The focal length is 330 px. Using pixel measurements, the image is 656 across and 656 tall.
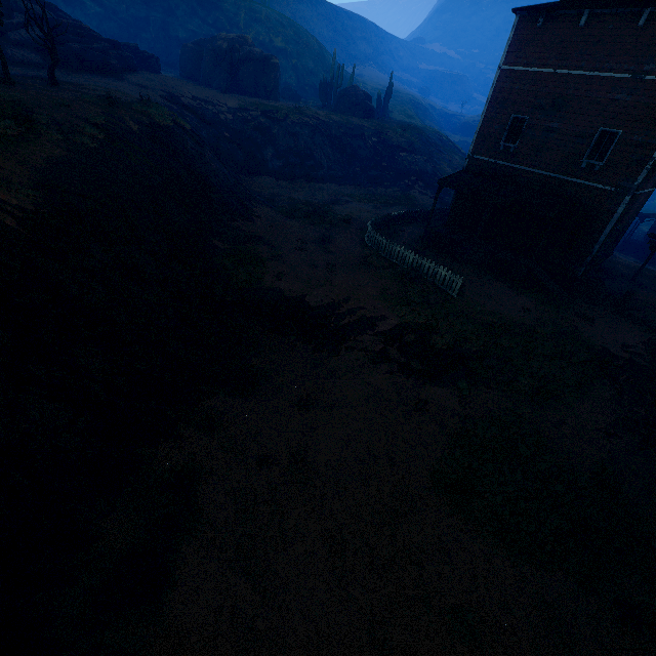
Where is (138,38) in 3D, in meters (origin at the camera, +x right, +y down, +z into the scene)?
(-27.22, -41.69, 47.22)

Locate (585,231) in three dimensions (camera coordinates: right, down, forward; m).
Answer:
(12.55, -4.72, 15.97)

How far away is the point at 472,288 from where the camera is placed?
54.5 feet

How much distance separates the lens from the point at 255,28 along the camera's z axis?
5112 cm

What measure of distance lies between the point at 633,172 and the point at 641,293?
5951 mm

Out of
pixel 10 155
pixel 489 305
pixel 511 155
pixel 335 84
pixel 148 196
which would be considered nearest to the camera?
pixel 10 155

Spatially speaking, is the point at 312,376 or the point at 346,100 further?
the point at 346,100

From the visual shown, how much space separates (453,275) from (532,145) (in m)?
8.06

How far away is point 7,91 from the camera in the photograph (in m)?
12.9

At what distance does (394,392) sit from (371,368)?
1.23 metres

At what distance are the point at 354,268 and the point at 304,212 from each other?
7978 mm

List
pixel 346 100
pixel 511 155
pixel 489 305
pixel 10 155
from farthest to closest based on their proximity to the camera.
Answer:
pixel 346 100, pixel 511 155, pixel 489 305, pixel 10 155

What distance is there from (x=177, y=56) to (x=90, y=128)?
47862 millimetres

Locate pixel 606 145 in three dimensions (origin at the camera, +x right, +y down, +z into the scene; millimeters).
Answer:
(17181, -11296, 20250)

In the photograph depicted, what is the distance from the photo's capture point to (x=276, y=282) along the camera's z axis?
15.0 metres

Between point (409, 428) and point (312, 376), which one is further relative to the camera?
point (312, 376)

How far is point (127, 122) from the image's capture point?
15.3 m

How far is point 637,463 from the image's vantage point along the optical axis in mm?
11406

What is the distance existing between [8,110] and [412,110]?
6914 centimetres

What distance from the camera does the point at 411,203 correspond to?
99.0ft

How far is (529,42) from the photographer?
15.5m

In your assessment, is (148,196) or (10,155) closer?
(10,155)

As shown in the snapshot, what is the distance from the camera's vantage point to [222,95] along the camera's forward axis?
3108cm
